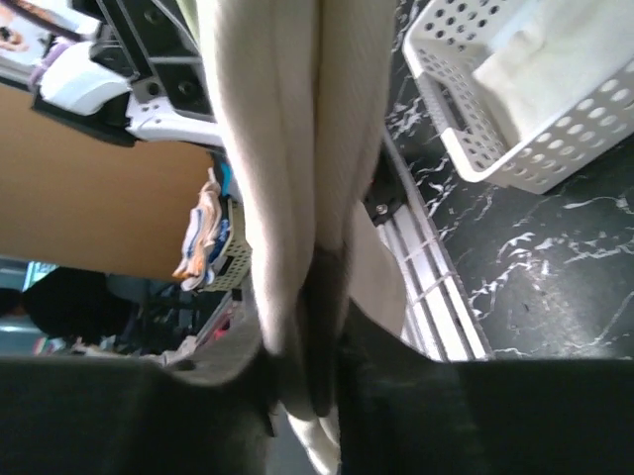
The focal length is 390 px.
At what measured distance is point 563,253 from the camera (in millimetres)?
306

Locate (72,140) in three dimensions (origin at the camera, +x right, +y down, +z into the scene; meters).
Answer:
(-0.591, -0.246, 0.928)

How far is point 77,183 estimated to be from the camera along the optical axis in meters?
1.02

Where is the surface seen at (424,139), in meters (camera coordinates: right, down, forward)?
(0.130, -0.125, 0.471)

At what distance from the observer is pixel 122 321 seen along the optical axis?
272.5 centimetres

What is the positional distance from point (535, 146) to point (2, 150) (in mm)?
1108

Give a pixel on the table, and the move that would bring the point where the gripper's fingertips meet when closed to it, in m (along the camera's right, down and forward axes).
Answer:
[555, 266], offset (0.193, 0.000, 0.160)

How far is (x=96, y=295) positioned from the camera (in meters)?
2.62

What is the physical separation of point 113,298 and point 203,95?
9.477 feet

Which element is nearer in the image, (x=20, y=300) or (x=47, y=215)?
(x=47, y=215)

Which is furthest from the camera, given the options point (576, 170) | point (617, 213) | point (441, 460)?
point (576, 170)

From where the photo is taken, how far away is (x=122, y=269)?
50.23 inches

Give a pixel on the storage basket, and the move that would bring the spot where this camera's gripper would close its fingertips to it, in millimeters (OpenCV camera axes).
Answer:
(466, 148), offset (123, -95, 164)

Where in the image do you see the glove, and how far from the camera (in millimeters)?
(287, 148), 72 millimeters

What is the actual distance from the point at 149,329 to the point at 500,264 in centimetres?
284.7

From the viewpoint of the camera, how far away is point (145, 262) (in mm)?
1274

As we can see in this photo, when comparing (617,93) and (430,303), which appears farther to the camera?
(430,303)

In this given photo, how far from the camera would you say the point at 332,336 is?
0.310 feet

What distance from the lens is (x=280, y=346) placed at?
9.1 cm

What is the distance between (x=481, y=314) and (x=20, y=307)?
9.788ft
